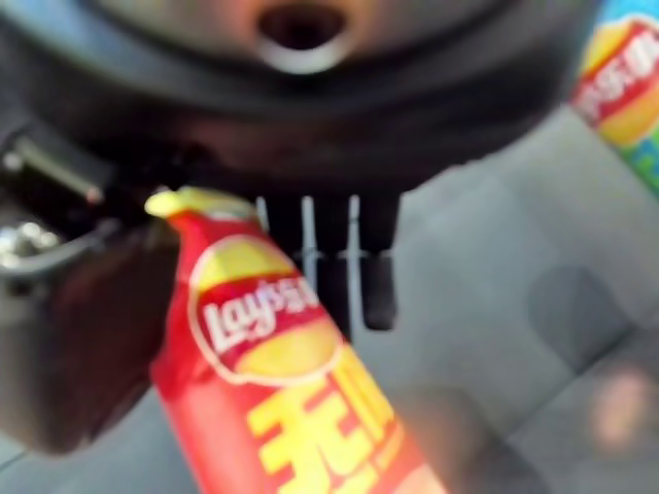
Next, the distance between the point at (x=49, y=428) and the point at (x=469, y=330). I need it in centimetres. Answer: 25.7 centimetres
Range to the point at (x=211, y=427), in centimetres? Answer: 6.5 centimetres
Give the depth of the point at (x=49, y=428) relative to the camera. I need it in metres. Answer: 0.062 metres
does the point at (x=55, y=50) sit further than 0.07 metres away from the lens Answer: No
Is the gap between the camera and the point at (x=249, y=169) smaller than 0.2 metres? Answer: Yes
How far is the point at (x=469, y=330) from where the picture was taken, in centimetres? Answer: 25.2 centimetres
